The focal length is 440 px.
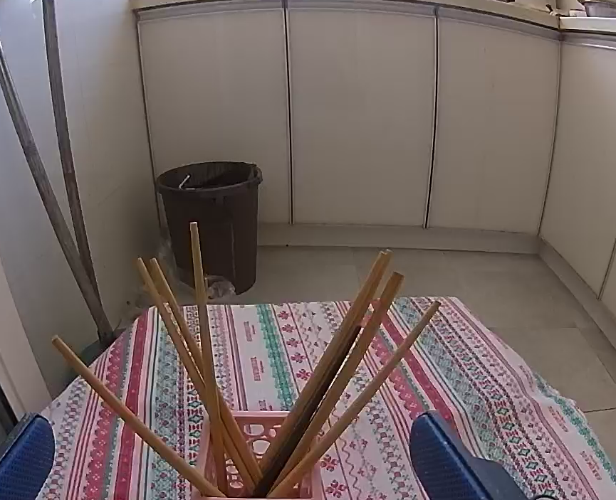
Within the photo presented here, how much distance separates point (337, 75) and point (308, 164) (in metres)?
0.265

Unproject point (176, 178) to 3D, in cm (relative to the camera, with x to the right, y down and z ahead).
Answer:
(-33.6, -19.1, 109.4)

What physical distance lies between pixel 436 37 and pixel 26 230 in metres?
1.075

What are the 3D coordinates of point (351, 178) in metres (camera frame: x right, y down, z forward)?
(0.126, -0.205, 1.240)

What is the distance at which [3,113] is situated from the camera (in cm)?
49.5

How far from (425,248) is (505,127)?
453 mm

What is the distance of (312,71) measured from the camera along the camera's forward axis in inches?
43.55

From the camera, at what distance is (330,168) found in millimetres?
1226

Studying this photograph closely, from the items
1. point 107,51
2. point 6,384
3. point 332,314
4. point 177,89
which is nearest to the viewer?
point 6,384

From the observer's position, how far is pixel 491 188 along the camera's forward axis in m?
1.249

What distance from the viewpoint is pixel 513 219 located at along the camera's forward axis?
1.294 m

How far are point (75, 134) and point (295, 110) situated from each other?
0.594 meters

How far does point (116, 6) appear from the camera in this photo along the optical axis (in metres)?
0.901

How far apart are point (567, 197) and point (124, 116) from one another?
1.241 metres

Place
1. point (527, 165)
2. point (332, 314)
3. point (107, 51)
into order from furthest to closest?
point (527, 165) > point (107, 51) > point (332, 314)

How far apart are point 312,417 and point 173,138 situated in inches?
42.24

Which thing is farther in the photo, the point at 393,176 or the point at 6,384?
the point at 393,176

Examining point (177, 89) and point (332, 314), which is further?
point (177, 89)

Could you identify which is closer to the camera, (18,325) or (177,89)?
(18,325)

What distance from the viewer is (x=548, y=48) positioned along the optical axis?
1.054 m

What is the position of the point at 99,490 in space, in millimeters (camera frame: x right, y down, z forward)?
(-177, 210, 309)

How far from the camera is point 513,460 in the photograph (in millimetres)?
358

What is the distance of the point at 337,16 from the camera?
1.041 metres
